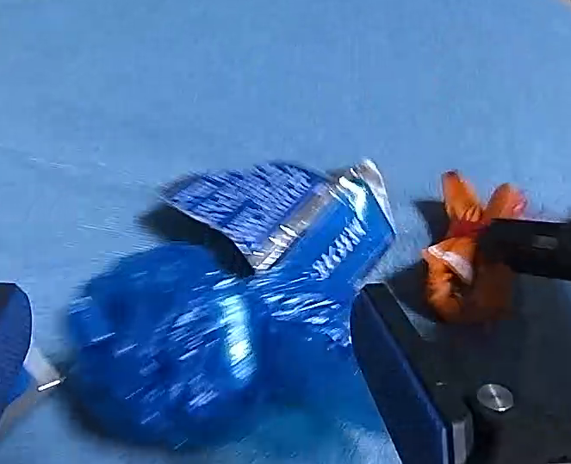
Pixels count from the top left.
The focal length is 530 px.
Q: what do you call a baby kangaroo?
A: a joey
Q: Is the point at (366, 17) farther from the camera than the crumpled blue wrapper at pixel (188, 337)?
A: Yes.
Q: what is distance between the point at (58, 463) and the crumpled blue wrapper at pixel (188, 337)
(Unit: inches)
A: 3.0
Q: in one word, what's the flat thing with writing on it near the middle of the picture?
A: wrapper
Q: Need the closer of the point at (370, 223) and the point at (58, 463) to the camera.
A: point at (58, 463)
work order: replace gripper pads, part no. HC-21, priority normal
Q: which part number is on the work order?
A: HC-21
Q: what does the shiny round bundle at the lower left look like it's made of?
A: it looks like thin, crinkly plastic.
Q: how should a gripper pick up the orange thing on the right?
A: gently, with a light pinch
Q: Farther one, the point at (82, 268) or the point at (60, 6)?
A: point at (60, 6)
